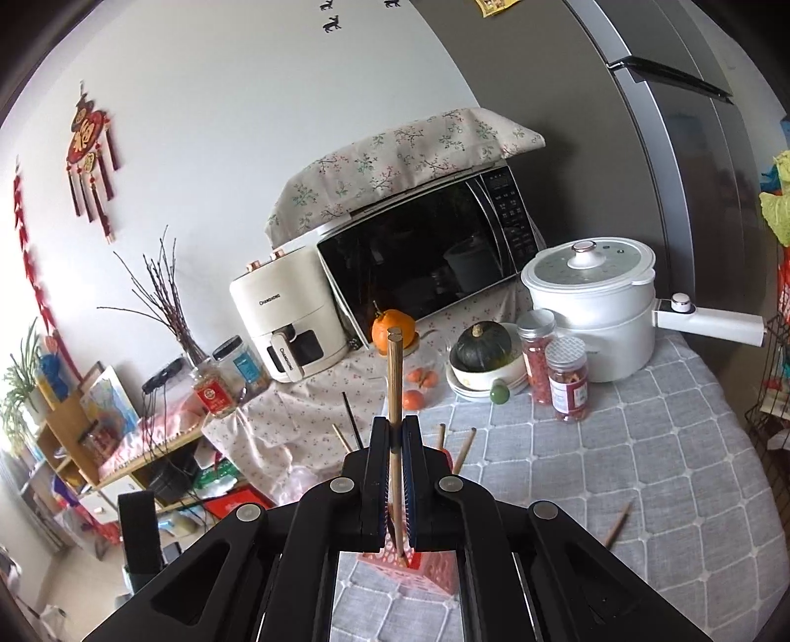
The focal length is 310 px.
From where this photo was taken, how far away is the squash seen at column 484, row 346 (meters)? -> 0.493
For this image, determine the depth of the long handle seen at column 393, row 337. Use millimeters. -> 134
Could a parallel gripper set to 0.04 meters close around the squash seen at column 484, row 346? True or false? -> False.
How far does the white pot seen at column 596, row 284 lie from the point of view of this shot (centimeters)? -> 33.2
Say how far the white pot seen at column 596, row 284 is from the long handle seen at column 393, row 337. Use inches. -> 13.4
